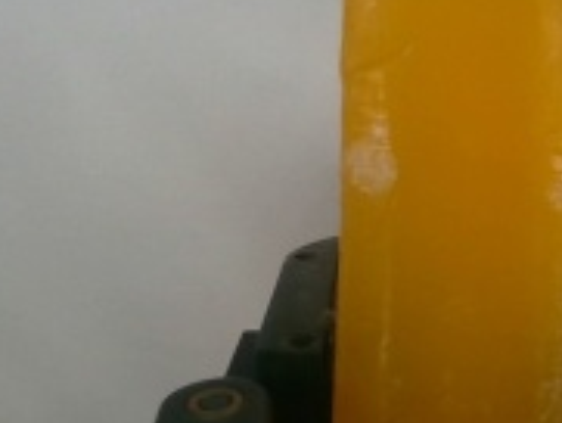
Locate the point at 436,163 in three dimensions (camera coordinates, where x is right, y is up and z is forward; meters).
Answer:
(0.018, 0.005, 0.075)

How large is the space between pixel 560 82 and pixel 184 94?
5.55 inches

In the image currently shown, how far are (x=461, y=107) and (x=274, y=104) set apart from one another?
0.405 ft

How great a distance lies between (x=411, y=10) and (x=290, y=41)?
0.123m

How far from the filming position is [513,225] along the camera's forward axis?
0.073m

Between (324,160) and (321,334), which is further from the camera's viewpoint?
(324,160)

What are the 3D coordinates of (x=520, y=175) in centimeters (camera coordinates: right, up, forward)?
(2.7, 0.4, 7.3)

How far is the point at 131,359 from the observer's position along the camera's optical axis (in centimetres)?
19.2

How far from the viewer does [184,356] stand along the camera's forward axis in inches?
7.46

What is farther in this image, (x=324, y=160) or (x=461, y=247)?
(x=324, y=160)

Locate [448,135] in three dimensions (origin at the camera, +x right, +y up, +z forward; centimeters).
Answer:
(1.9, 0.9, 7.6)

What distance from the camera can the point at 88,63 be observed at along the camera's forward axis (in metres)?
0.208

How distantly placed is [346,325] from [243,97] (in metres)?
0.130

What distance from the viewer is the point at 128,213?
198 millimetres

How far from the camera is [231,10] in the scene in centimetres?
20.2

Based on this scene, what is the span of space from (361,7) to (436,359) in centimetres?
4.1

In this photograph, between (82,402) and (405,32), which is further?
(82,402)

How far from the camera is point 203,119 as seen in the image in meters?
0.199

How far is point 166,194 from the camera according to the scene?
19.7 cm

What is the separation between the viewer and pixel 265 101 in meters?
0.196

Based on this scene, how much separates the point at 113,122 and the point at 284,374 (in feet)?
0.462
